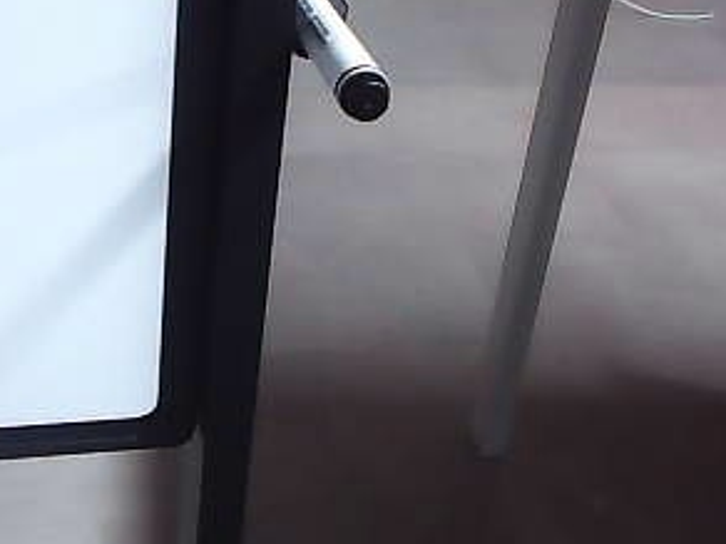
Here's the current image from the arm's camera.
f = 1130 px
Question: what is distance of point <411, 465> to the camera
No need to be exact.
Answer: 1.4 m

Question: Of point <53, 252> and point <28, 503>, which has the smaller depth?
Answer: point <53, 252>

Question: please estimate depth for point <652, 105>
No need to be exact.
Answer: 2.5 m

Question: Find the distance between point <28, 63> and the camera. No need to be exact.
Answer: 0.4 m

